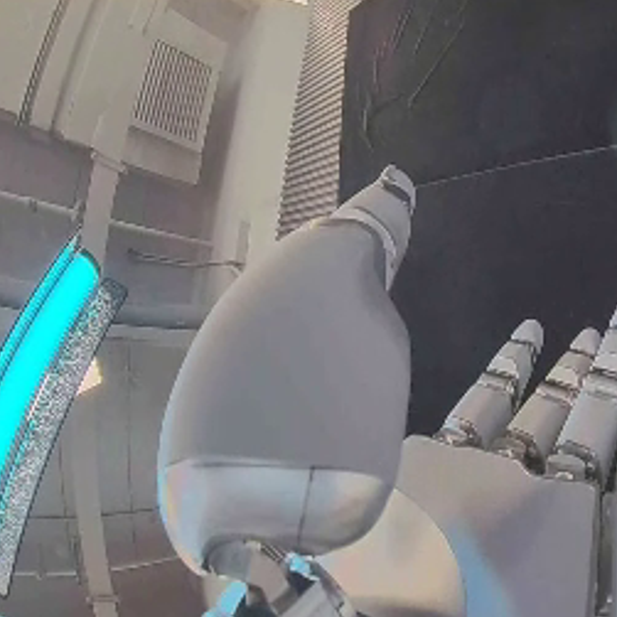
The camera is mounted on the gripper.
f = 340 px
Prompt: In this photo, does the surface at (x=431, y=74) lie less than 200 centimetres from the point the shot was taken from? Yes or no?
Response: yes

Prompt: What depth does the camera see the surface at (x=237, y=170) at? No need to be exact. Say it as you would aloud.
Response: two hundred nine centimetres

Prompt: Say the depth of the surface at (x=298, y=104). No need to be exact. Say it as you would aloud.
Response: one hundred seventy-two centimetres

Prompt: Can you tell how far the surface at (x=337, y=180) is from the camera? No need to be exact. Say it as you would aloud.
Response: one hundred thirty-seven centimetres

Prompt: whats closer to the camera the surface at (x=394, y=158) or the surface at (x=598, y=175)
Response: the surface at (x=598, y=175)

